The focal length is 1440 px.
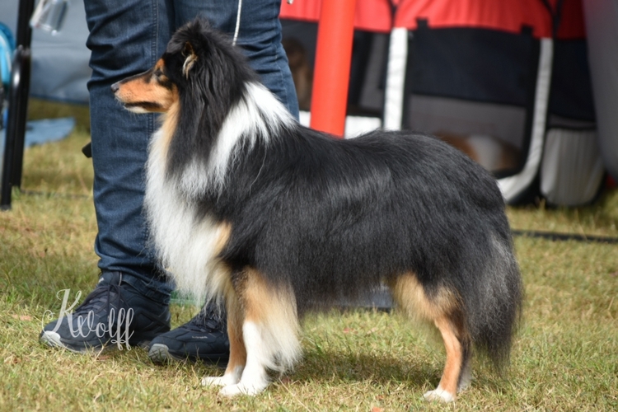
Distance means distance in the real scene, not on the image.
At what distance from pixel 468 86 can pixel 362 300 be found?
7933 millimetres

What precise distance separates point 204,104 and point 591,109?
26.5 ft

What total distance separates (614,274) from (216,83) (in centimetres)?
491

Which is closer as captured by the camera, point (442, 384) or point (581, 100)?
point (442, 384)

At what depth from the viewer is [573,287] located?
806 centimetres

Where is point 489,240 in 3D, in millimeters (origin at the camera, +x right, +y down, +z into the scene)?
(590, 112, 4699)

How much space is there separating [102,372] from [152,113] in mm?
933

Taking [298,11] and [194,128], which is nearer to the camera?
[194,128]

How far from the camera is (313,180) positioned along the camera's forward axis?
4.49 m

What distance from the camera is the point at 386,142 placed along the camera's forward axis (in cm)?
481

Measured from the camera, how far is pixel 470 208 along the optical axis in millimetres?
4656

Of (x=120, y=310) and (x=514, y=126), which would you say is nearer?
(x=120, y=310)

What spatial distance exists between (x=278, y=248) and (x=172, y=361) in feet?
3.10

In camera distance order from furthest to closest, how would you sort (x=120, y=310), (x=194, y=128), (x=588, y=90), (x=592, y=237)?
1. (x=588, y=90)
2. (x=592, y=237)
3. (x=120, y=310)
4. (x=194, y=128)

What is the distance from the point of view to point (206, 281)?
4.63 m

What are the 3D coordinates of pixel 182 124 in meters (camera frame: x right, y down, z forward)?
(-0.39, -0.25, 4.43)

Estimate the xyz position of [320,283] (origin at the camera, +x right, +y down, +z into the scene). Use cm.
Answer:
(4, 25, 458)

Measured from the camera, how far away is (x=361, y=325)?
21.3 feet

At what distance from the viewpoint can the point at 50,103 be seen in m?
15.2

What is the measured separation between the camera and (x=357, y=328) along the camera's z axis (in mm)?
6383

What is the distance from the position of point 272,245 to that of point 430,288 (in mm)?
592

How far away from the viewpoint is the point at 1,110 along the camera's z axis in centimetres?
966

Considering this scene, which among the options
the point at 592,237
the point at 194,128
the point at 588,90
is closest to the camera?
the point at 194,128
